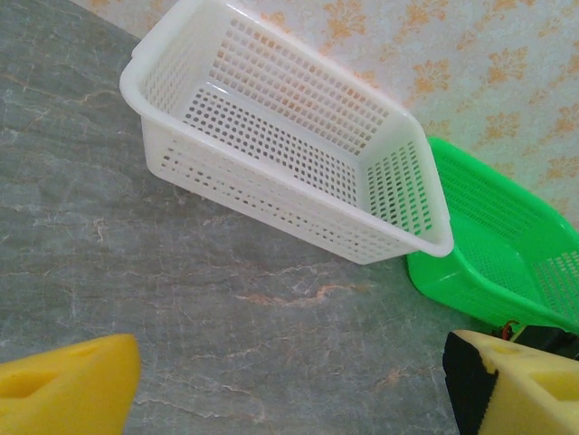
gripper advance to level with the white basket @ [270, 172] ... 20.7 centimeters
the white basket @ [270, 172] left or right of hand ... left
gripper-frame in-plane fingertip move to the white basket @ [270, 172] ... 1.6 centimeters to the left, then 2.1 centimeters down
